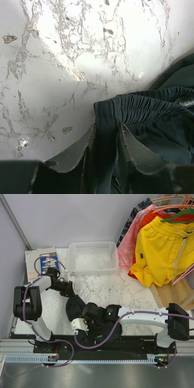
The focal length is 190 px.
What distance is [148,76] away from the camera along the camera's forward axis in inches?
9.05

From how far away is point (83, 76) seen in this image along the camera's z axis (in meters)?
0.18

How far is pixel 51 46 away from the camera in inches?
6.11

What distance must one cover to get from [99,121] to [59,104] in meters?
0.04

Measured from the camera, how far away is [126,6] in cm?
18.8

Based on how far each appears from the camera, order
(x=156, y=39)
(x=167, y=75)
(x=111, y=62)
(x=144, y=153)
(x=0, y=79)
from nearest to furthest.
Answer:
(x=144, y=153), (x=0, y=79), (x=111, y=62), (x=156, y=39), (x=167, y=75)

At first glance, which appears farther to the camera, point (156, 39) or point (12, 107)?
point (156, 39)

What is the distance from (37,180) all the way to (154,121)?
0.21 m

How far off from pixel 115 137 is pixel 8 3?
12.2 cm

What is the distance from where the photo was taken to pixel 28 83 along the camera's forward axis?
0.15 m

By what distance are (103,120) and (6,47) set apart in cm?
8.8

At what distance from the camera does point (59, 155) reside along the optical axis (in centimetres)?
8.7

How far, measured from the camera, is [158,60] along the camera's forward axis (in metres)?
0.23

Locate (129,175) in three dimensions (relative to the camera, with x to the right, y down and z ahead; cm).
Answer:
(1.4, 3.4, 7.8)

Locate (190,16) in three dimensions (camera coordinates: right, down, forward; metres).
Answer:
(0.128, -0.111, 0.252)

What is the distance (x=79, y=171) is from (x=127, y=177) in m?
0.02

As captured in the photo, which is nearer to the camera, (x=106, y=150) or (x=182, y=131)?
(x=106, y=150)

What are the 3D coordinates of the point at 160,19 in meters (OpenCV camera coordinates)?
(0.075, -0.091, 0.219)

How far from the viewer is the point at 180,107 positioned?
8.55 inches

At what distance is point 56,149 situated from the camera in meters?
0.18

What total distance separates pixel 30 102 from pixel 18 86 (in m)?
0.02

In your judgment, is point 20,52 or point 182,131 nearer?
point 20,52

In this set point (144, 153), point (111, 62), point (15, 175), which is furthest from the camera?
point (111, 62)
